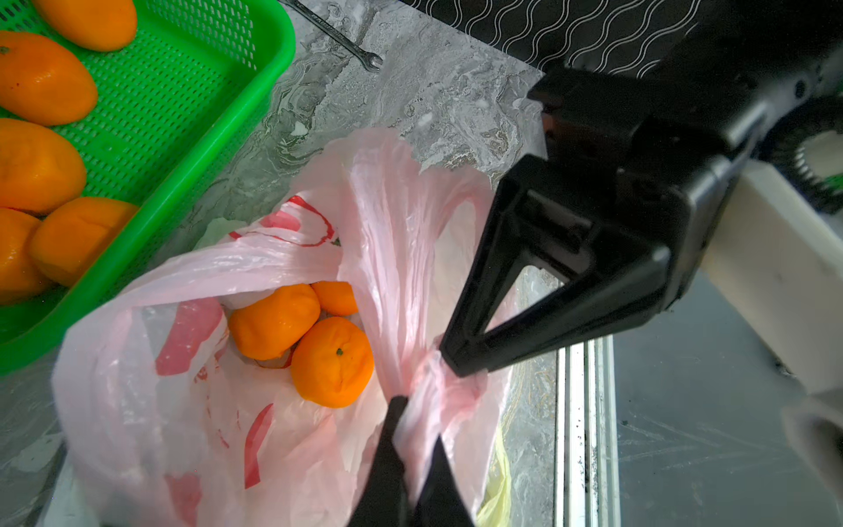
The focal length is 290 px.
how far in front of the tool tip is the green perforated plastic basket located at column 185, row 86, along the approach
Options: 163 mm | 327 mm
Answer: 327 mm
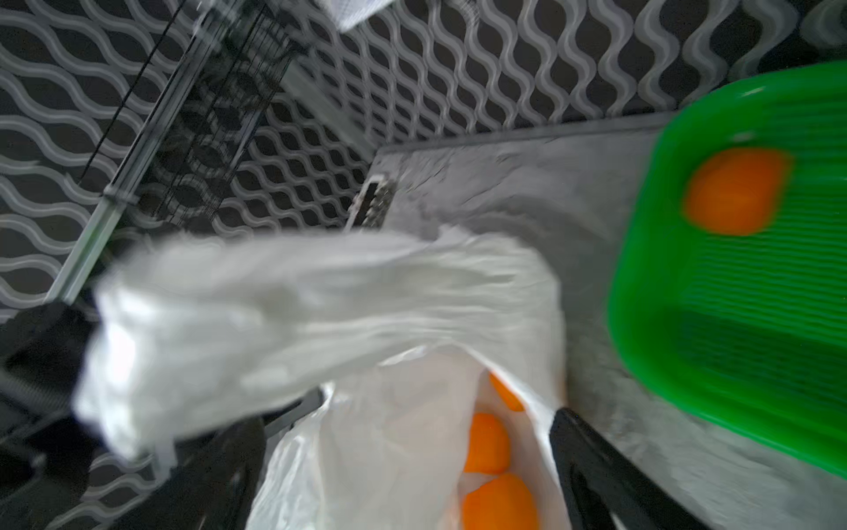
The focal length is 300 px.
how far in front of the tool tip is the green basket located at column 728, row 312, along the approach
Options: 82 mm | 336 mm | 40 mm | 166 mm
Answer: 166 mm
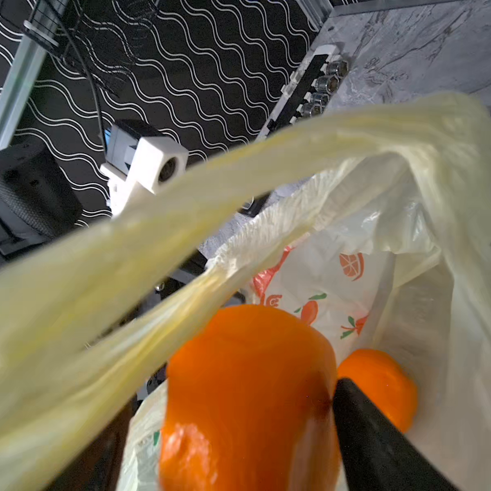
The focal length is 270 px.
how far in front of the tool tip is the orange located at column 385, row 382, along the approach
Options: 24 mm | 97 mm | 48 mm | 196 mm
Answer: 97 mm
